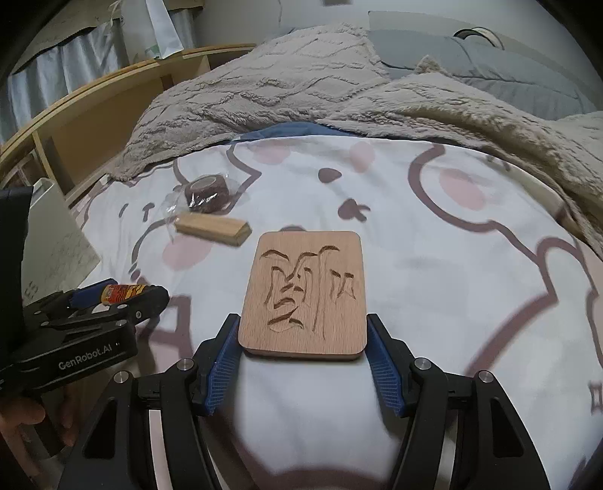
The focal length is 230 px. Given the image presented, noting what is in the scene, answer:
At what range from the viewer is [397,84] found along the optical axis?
0.299 meters

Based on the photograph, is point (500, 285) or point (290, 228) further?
point (290, 228)

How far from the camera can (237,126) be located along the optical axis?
39.2 centimetres

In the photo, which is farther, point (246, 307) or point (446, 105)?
point (446, 105)

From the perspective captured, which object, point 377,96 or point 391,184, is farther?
point 377,96

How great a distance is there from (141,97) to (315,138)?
955 millimetres

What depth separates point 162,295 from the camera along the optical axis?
14.1 centimetres

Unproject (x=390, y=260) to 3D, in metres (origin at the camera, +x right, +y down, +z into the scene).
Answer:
(0.055, 0.000, 0.139)

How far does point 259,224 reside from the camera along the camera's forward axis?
0.616 ft

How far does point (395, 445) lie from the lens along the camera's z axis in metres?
0.069

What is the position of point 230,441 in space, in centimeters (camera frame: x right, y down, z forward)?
(-3.3, 8.3, 8.0)

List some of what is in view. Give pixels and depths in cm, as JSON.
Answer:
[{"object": "carved wooden plaque", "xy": [303, 293], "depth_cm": 11.7}]

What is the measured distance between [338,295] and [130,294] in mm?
142

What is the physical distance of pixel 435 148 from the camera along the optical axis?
0.612 ft

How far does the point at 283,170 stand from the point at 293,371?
207 millimetres

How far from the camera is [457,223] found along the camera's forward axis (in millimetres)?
148

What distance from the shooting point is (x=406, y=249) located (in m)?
0.143

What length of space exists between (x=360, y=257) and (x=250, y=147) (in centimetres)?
25.5
